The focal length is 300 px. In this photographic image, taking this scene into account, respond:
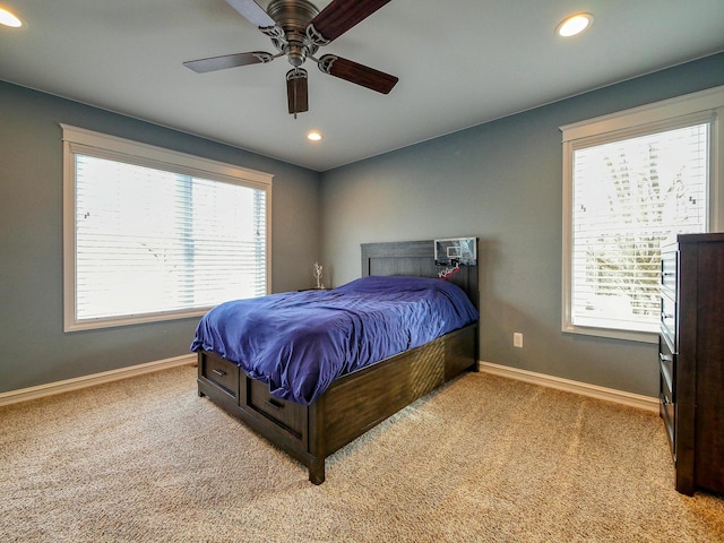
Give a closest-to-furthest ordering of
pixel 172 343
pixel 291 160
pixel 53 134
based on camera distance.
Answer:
pixel 53 134 < pixel 172 343 < pixel 291 160

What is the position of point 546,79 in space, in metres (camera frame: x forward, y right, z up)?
(2.28, 1.40, 1.45)

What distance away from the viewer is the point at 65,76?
2.24 meters

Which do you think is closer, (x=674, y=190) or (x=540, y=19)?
(x=540, y=19)

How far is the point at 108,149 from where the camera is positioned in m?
2.74

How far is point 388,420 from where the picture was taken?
208cm

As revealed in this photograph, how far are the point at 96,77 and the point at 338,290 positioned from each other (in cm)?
260

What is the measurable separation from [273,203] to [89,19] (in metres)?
2.37

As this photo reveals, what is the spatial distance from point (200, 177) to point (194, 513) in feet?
10.2

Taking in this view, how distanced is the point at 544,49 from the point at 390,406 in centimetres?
253

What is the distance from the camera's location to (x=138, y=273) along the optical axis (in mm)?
2961

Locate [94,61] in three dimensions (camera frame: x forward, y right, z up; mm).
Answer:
(2078, -1850, 1451)

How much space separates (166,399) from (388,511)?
2.00 metres

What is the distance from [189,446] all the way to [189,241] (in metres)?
2.22

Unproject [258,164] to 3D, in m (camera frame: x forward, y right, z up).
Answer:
(3.83, -1.32, 1.36)

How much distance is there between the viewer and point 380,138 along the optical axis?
3395 millimetres

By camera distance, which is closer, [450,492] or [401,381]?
[450,492]

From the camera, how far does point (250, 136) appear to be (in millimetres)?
3309

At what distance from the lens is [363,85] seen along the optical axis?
1899 mm

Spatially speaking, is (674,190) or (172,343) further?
(172,343)

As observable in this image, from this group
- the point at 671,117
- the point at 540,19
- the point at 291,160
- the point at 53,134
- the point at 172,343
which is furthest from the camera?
the point at 291,160

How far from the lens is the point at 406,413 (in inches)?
85.4

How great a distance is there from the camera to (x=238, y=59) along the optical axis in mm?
1690
